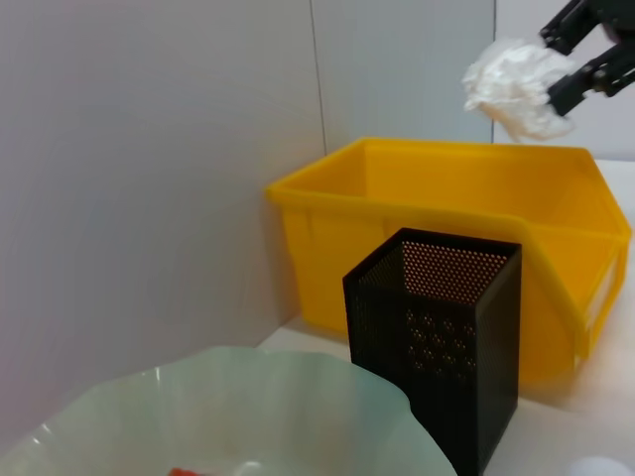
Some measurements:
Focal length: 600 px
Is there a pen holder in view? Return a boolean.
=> true
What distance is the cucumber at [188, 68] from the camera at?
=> There isn't a cucumber in this view.
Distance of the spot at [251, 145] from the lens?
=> 42.4 centimetres
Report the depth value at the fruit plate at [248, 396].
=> 34.5 centimetres
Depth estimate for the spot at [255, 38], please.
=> 41.2 centimetres
